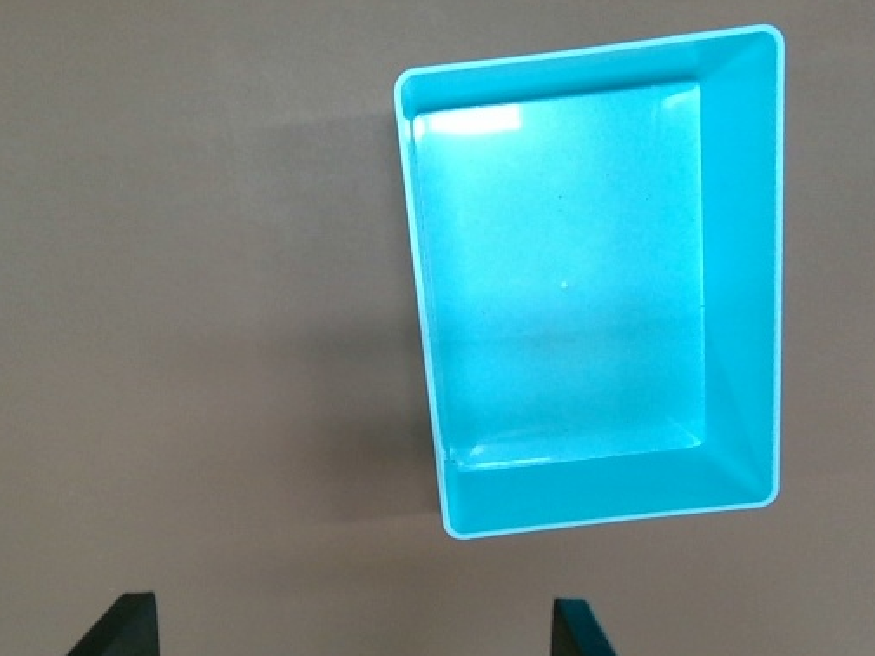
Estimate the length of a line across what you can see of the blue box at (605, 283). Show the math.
True size ≈ 25.7 cm
Opposite edges: (419, 305), (780, 263)
Size in pixels = √((780 − 419)² + (305 − 263)²) = 363 px
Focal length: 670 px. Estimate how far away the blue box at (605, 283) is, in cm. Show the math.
Distance = focal length × true size ÷ size in pixels = 670 × 25.7 ÷ 363 = 47.4 cm
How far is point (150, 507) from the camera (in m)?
0.591
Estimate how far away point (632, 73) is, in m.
0.458
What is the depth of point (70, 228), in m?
0.532
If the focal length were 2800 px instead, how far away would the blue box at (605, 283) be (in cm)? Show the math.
Distance = focal length × true size ÷ size in pixels = 2800 × 25.7 ÷ 363 = 198.2 cm
